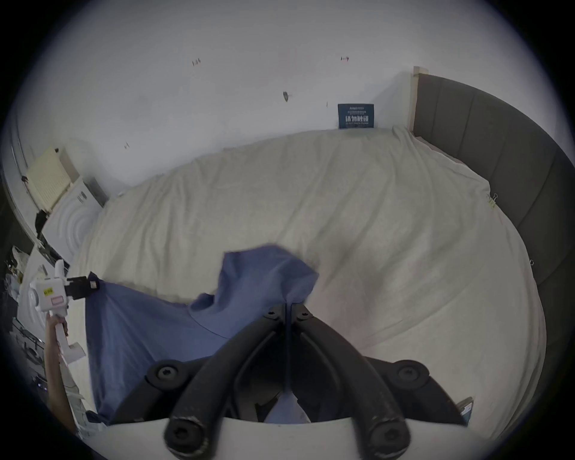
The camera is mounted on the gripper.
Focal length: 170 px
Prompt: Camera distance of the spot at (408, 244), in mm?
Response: Approximately 239 millimeters

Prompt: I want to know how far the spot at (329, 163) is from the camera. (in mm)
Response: Approximately 445 millimeters

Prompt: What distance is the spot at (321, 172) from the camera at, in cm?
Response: Approximately 42.0 centimeters

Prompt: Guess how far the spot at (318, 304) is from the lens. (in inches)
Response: Approximately 8.7 inches

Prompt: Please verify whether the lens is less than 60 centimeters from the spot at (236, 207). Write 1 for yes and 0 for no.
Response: 1

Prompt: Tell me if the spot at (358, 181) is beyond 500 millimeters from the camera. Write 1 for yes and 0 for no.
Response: 0

